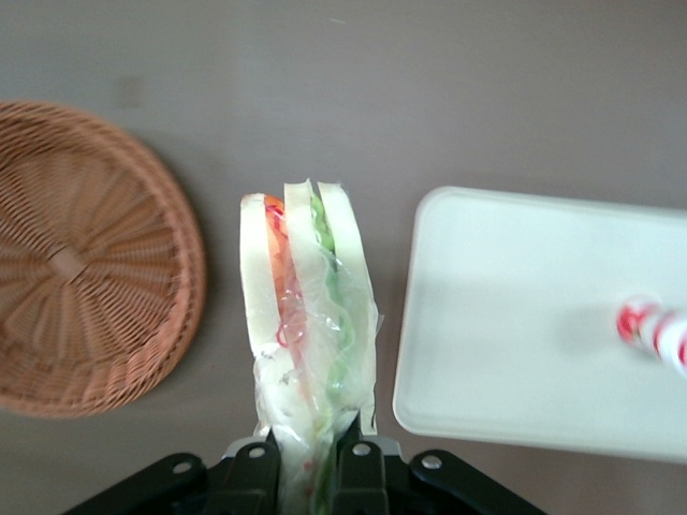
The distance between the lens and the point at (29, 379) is 418 mm.
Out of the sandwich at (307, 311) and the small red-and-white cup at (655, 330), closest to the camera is the sandwich.
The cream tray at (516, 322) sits 441 mm from the camera.
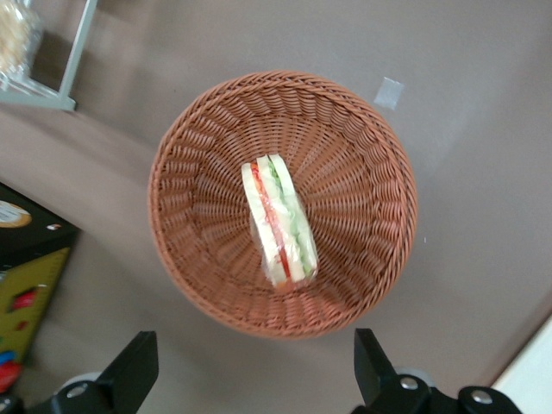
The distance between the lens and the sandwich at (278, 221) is 324 mm.
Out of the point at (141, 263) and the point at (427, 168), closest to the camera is the point at (427, 168).
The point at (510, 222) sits 388 mm from the camera.
